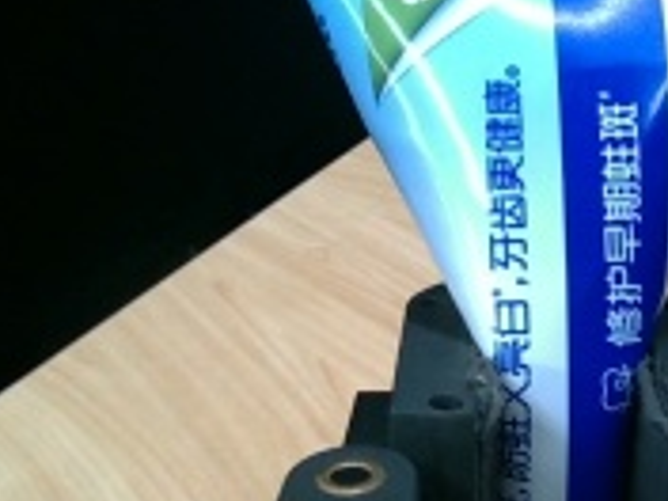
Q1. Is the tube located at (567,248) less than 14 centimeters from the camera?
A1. yes

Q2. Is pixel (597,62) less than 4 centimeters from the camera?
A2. no

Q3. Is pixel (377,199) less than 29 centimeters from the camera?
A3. no

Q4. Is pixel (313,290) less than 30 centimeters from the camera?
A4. no

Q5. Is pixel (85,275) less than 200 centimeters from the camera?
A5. yes

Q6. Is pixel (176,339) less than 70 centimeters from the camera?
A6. yes

